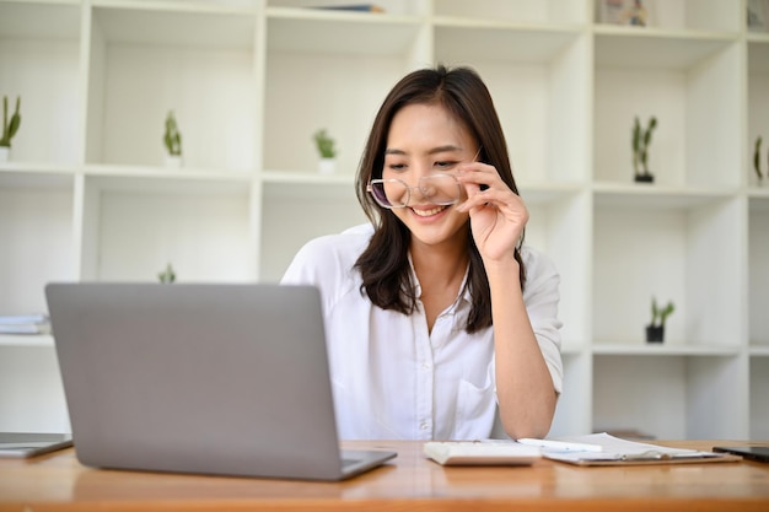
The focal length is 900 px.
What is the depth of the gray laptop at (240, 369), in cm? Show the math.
Edge pixels: (75, 450), (395, 452)
True size: about 34.5 cm
Apparent size = sqrt((395 - 75)^2 + (452 - 450)^2) = 320 px
Depth = focal length * true size / apparent size = 900 * 34.5 / 320 = 97.0 cm
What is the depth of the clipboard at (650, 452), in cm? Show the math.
Edge pixels: (543, 456), (740, 457)
True size: about 25.7 cm
Apparent size = sqrt((740 - 543)^2 + (457 - 456)^2) = 197 px
Depth = focal length * true size / apparent size = 900 * 25.7 / 197 = 117.4 cm
